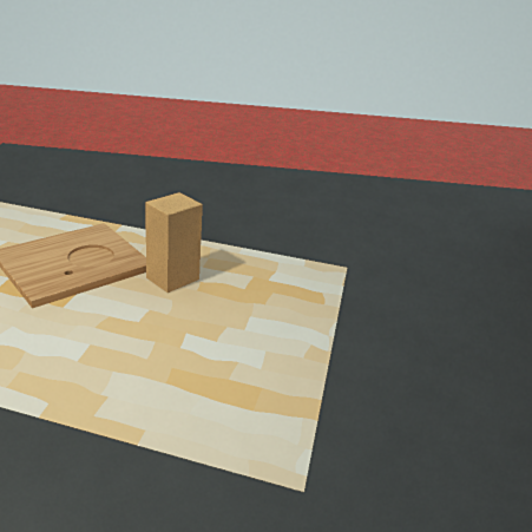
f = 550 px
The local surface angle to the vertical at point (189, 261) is 0°.
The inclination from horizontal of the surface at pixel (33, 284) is 0°.
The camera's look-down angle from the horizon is 30°.
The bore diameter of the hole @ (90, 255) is 2.0 inches.
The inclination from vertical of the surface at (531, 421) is 90°.
